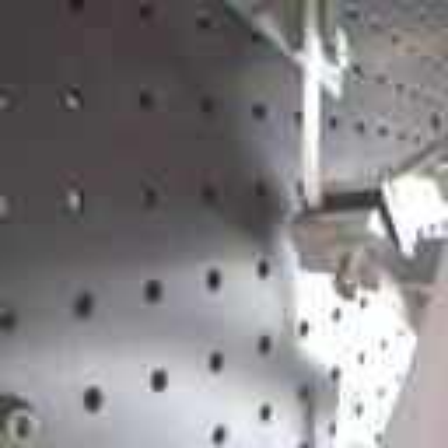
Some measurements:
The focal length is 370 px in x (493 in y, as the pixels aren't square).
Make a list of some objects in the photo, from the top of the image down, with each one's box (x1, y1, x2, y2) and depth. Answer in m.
- white rod: [301, 0, 322, 206], 0.131 m
- metal bracket: [224, 0, 350, 98], 0.147 m
- metal bolt: [326, 28, 350, 70], 0.164 m
- metal bolt: [7, 410, 38, 444], 0.098 m

